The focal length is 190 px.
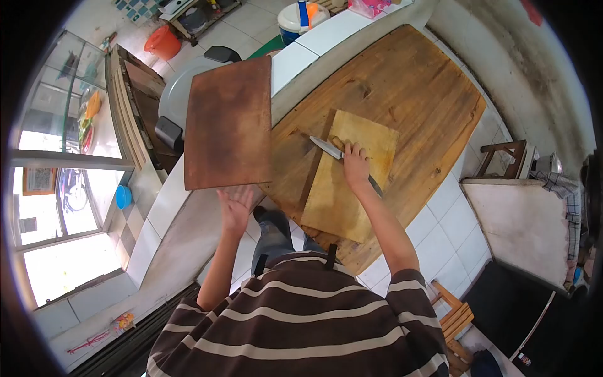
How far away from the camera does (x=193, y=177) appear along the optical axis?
0.506 meters

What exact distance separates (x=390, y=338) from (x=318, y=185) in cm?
48.8

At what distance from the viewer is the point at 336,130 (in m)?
0.602

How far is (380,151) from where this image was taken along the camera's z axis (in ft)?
1.964

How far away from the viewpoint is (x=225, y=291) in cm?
41.7

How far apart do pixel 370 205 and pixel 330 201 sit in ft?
0.589

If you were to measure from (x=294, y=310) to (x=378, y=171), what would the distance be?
0.498m

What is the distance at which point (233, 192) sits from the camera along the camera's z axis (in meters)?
0.546

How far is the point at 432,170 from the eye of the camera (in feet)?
2.058

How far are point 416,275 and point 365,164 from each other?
1.121 ft

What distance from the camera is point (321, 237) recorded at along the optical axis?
2.206ft

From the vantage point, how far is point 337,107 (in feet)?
2.086

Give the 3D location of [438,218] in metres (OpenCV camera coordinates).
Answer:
(1.157, 0.192, 1.390)

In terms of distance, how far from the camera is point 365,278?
56.81 inches

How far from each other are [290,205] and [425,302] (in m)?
0.509

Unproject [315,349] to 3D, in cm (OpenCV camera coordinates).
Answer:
(1.3, 19.8, 19.2)

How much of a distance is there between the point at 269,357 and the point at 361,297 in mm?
213

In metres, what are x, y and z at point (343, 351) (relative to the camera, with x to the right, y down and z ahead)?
(0.049, 0.201, 0.187)
